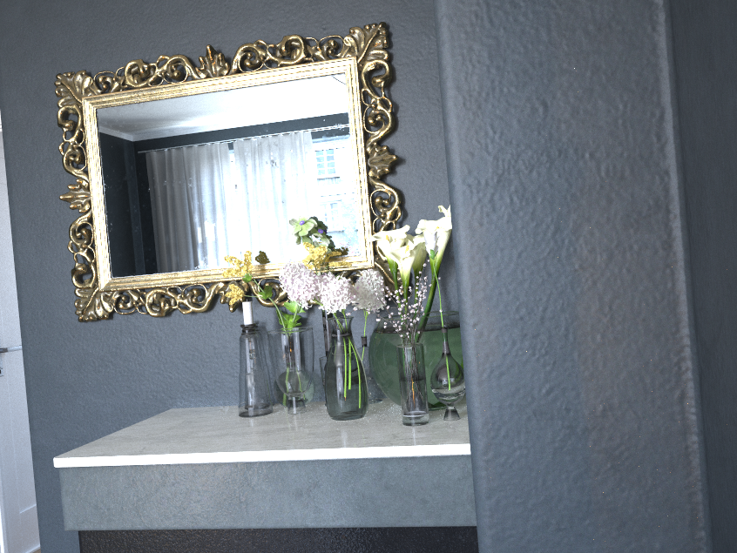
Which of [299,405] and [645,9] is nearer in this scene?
[645,9]

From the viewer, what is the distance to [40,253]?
243 cm

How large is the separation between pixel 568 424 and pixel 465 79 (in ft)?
1.60

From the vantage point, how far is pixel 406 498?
5.22ft

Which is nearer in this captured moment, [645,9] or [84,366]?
[645,9]

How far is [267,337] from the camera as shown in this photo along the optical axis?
6.79 feet

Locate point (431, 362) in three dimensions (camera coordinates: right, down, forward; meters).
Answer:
(0.15, 0.21, 1.86)

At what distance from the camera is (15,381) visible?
161 inches

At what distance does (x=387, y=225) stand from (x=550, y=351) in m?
1.16

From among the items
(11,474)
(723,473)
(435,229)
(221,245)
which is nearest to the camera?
(723,473)

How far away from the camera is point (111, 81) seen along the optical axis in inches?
92.3

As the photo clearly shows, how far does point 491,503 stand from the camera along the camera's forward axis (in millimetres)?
1065

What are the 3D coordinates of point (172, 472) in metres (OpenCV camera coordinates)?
(-0.43, 0.43, 1.70)

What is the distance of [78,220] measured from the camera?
2.36 meters

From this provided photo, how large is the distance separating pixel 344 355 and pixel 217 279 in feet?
1.83

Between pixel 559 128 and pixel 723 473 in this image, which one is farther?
pixel 559 128

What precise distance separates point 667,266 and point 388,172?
122cm

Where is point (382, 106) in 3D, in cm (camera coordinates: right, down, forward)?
(4, -47, 216)

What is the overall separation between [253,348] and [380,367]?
0.38m

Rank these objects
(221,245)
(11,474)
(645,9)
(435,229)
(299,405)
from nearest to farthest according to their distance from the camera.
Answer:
(645,9) < (435,229) < (299,405) < (221,245) < (11,474)

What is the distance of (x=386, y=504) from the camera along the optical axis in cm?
160

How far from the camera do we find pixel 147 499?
1.71 metres

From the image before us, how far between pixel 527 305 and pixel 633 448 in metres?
0.23
